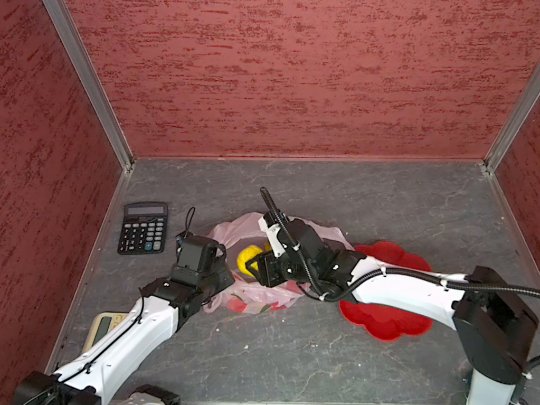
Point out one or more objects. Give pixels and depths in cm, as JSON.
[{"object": "black calculator", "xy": [143, 229], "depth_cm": 103.7}]
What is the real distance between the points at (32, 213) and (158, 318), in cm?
47.9
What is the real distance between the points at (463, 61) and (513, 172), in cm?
40.6
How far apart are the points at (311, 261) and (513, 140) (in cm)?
87.3
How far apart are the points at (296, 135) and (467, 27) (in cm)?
53.6
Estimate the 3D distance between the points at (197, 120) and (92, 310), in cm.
58.8
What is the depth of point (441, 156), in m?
1.273
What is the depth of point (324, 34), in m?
0.937
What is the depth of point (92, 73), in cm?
101.9
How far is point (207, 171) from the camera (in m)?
1.214
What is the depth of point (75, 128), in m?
0.992
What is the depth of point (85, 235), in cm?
104.3
